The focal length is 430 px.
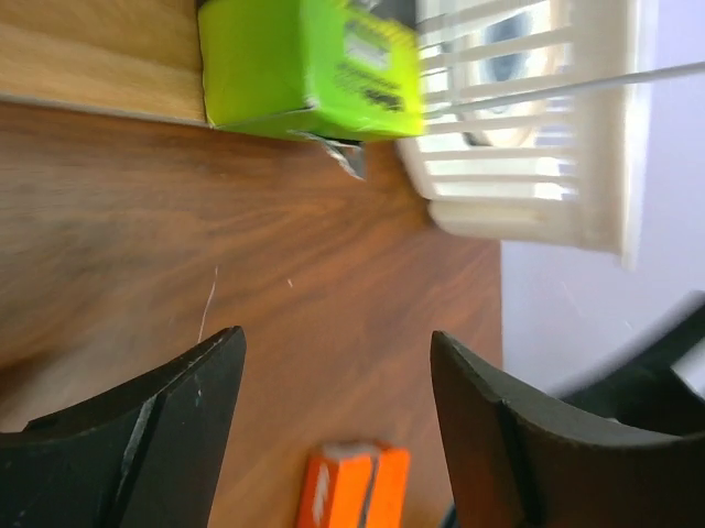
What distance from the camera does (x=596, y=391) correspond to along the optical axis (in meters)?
0.254

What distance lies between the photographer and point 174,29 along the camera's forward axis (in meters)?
0.162

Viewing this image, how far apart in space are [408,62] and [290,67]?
3.28 inches

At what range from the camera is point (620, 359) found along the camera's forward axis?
0.848 feet

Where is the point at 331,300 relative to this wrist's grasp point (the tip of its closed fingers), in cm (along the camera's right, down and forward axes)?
(-1.0, -0.3, 13.2)

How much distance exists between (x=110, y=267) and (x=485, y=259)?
0.485m

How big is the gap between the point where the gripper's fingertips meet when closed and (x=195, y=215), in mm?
91

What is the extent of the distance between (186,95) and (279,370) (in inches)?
5.83

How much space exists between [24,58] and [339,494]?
0.253m

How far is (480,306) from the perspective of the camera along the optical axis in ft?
1.857

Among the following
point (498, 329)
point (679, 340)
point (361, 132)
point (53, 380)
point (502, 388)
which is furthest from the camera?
point (498, 329)

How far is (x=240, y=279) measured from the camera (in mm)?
215

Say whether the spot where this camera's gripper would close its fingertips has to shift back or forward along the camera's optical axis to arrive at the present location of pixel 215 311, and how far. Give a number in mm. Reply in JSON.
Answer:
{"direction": "forward", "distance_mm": 54}

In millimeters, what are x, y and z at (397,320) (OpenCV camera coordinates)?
(31, 45, 361)

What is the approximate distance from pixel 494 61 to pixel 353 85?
5.39 inches

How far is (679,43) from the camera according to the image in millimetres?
515

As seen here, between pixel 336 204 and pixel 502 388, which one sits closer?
pixel 502 388

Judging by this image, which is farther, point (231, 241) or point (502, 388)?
point (231, 241)

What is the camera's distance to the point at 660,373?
9.96 inches

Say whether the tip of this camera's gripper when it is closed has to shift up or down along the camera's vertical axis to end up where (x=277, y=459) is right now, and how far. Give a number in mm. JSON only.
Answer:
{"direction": "down", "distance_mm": 85}

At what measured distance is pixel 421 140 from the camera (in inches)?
12.25

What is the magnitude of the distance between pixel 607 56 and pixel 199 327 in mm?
235

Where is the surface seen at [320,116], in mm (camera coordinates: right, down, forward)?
(-15, -56, 158)

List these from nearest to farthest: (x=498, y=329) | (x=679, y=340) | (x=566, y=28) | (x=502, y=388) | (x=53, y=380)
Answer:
(x=502, y=388), (x=53, y=380), (x=566, y=28), (x=679, y=340), (x=498, y=329)

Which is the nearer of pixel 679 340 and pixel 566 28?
pixel 566 28

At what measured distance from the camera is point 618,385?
256mm

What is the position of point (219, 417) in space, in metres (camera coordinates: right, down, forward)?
(-0.040, 0.043, 0.122)
